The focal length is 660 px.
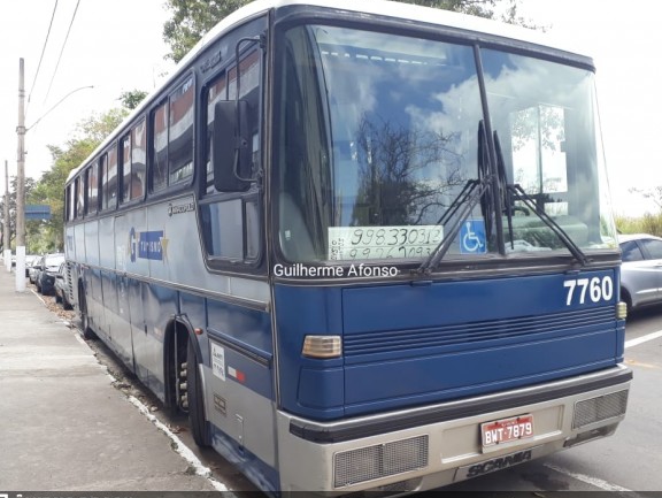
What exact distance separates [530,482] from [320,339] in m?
2.41

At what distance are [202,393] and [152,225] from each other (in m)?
1.98

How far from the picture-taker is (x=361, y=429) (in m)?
3.40

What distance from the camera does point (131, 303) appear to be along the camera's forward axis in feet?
24.8

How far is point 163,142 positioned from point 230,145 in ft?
7.92

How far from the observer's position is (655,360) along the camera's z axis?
30.0ft

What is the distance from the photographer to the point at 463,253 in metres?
3.80

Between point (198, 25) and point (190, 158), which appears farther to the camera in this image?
point (198, 25)

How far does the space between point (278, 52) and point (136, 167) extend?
391 cm

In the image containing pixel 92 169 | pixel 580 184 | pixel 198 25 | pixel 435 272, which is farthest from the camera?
pixel 198 25

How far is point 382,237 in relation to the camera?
11.9 ft

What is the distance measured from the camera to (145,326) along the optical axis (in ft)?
22.5

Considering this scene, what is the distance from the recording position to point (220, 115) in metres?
3.71

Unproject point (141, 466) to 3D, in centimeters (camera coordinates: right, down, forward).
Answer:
(-155, 178, 538)

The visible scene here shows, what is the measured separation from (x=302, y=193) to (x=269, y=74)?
695 millimetres

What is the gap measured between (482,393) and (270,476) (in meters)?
1.33

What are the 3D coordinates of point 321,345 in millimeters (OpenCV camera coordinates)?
(-50, 497, 3387)

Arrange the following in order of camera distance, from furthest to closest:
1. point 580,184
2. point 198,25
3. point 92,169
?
point 198,25 > point 92,169 > point 580,184

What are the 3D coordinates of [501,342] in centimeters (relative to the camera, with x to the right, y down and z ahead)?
(102, 56, 392)

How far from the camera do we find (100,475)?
5181 mm

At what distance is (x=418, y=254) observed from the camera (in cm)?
367

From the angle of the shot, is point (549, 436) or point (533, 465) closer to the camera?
point (549, 436)
